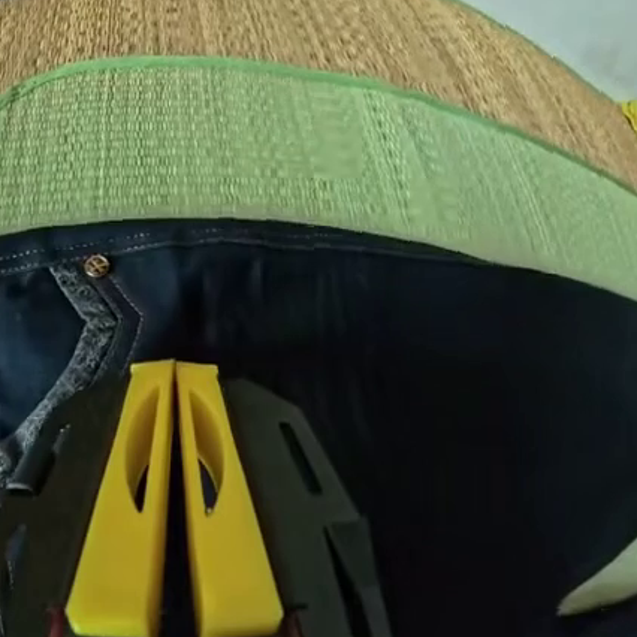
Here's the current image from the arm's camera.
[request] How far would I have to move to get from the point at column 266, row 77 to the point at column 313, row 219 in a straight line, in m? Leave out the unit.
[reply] 0.142
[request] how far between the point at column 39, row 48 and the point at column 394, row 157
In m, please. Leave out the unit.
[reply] 0.307
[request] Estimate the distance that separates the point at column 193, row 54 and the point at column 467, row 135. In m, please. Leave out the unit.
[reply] 0.273
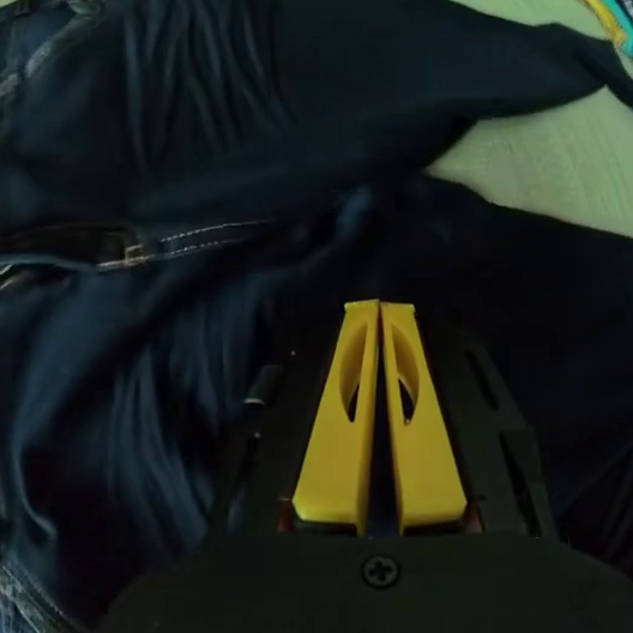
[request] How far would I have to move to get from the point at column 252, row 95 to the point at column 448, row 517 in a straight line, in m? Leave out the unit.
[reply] 0.283
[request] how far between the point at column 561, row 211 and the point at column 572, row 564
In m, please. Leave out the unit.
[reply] 0.378
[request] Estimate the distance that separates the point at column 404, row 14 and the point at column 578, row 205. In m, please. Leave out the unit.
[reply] 0.300
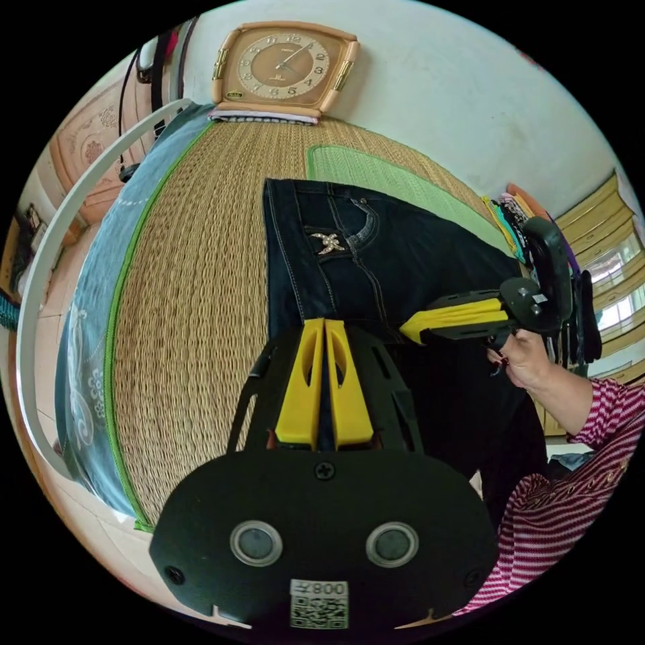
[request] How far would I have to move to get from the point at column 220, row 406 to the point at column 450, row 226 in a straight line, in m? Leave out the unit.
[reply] 0.655
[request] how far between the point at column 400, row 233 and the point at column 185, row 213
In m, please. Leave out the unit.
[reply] 0.383
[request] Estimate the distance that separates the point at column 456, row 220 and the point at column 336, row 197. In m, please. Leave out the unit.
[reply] 0.482
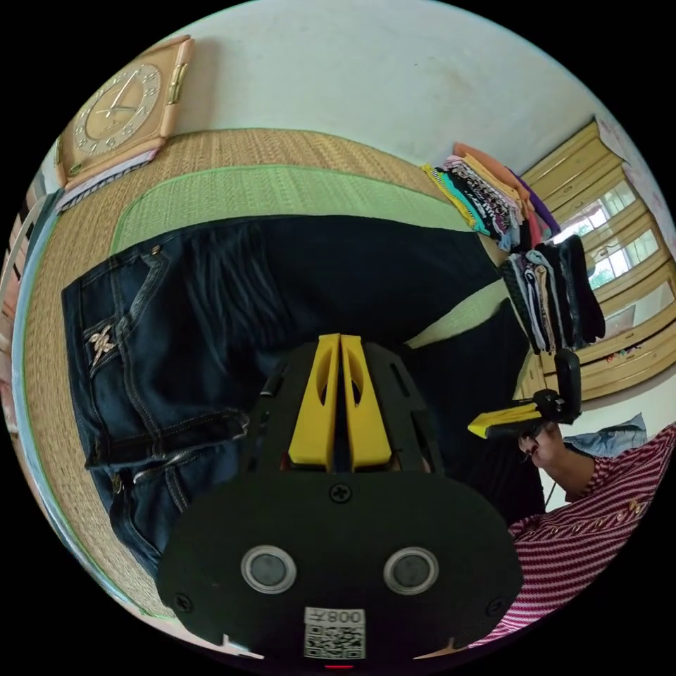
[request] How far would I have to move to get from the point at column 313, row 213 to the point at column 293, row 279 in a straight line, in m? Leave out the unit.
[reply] 0.171
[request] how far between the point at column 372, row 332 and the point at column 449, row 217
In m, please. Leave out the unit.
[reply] 0.708
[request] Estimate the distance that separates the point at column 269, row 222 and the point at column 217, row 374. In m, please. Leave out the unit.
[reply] 0.262
